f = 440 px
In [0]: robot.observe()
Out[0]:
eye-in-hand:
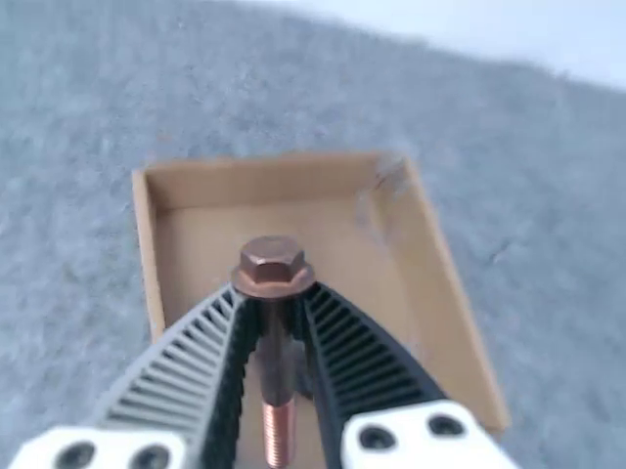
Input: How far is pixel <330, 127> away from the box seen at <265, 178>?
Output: That's roughly 68 millimeters.
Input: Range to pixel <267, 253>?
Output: About 113 millimeters.
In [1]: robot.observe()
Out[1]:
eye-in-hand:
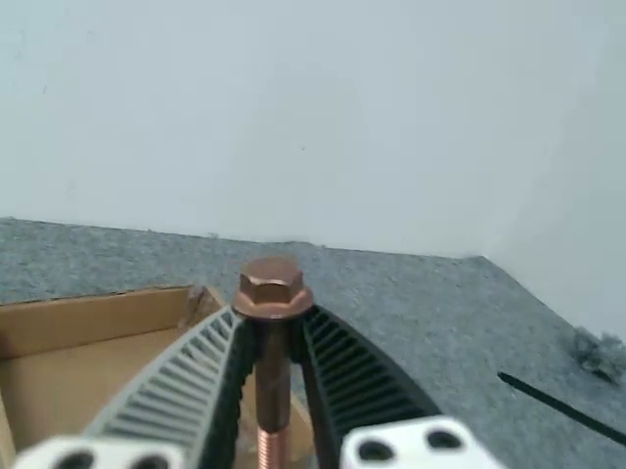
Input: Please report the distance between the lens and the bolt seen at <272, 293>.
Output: About 113 millimeters from the camera.
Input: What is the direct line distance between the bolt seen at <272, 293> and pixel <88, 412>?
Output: Looks like 224 millimeters.
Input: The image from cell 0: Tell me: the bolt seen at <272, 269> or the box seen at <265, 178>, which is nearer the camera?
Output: The bolt, it seems.
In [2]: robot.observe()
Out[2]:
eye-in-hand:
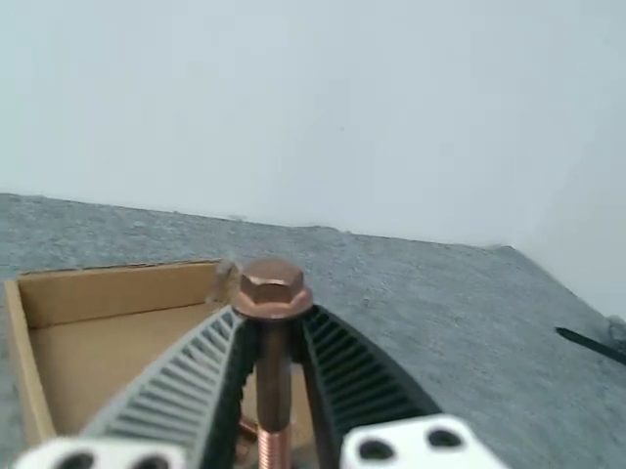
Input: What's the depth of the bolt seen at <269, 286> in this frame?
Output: 113 millimeters, roughly.
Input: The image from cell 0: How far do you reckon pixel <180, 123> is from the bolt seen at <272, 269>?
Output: They're about 180 millimeters apart.
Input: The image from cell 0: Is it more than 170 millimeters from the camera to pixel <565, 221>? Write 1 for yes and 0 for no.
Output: 1
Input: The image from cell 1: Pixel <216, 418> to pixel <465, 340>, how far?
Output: Looks like 499 millimeters.
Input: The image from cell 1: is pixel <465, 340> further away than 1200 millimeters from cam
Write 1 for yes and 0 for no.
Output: 0
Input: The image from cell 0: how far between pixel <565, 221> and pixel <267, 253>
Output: Straight line: 256 millimeters.
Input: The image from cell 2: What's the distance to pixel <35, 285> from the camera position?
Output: The camera is 291 millimeters from pixel <35, 285>.
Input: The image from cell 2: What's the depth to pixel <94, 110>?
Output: I'd say 427 millimeters.
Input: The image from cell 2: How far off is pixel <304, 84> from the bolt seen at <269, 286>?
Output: 436 millimeters
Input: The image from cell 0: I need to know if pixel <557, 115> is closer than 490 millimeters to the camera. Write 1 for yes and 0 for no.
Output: 1
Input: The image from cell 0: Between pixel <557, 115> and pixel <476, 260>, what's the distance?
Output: approx 155 millimeters
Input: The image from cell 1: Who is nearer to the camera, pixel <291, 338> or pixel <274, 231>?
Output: Pixel <291, 338> is closer to the camera.
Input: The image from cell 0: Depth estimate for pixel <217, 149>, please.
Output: Roughly 261 millimeters from the viewpoint.
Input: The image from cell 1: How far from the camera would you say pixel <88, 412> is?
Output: 272 millimeters, roughly.
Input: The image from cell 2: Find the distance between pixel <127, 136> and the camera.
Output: Depth: 454 millimeters.
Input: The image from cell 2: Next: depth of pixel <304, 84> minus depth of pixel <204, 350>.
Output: 408 millimeters more distance.
